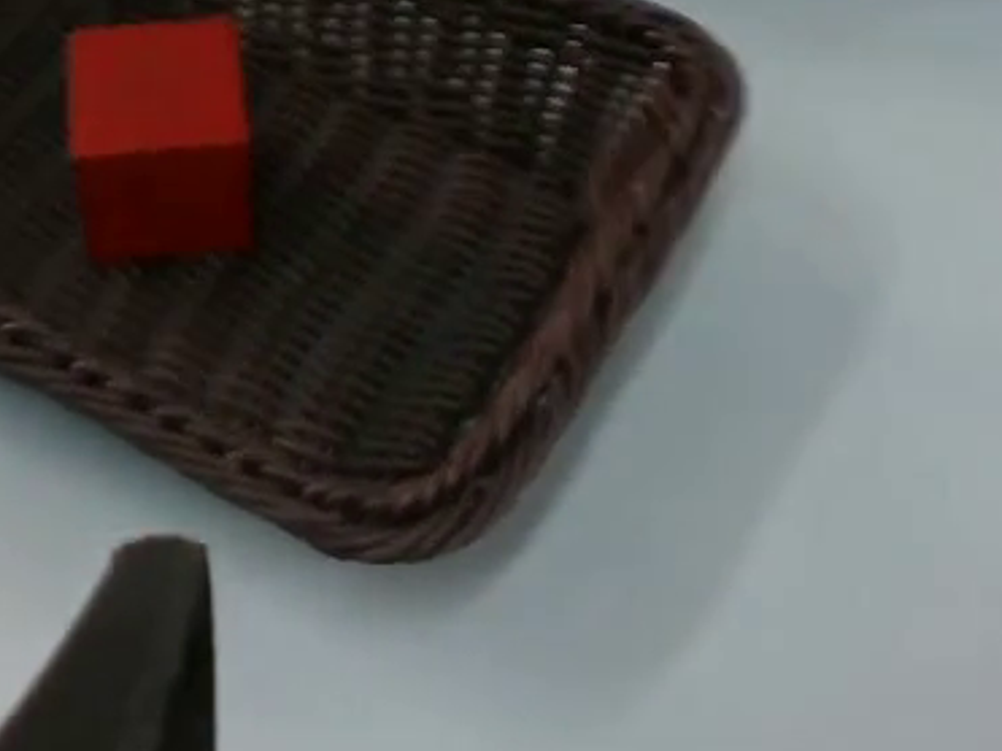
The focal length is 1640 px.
how wide the red cube is? Measure in cm. Round it. -> 5
